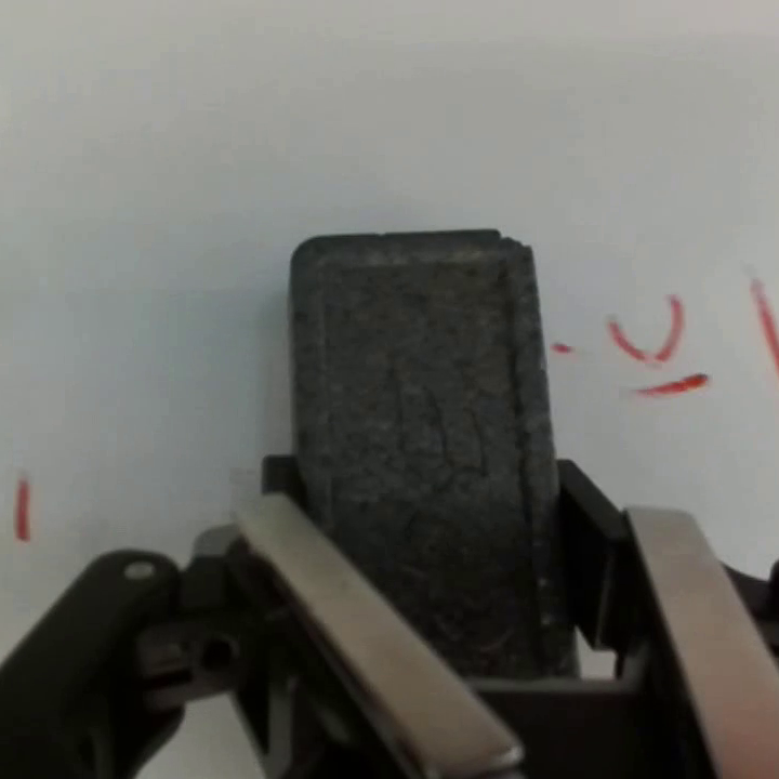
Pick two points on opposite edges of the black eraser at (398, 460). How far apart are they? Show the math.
True size ≈ 4.9 cm
Edge pixels: (300, 470), (553, 445)
Size in the image = sqrt((553 - 300)^2 + (470 - 445)^2) = 254 px
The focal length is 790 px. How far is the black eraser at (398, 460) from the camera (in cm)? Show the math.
Distance from the camera = focal length * true size / size in the image = 790 * 4.9 / 254 = 15.2 cm
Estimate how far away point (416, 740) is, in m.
0.073
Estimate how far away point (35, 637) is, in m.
0.097
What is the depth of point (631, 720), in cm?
8.9
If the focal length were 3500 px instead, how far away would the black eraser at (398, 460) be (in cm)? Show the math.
Distance from the camera = focal length * true size / size in the image = 3500 * 4.9 / 254 = 67.5 cm
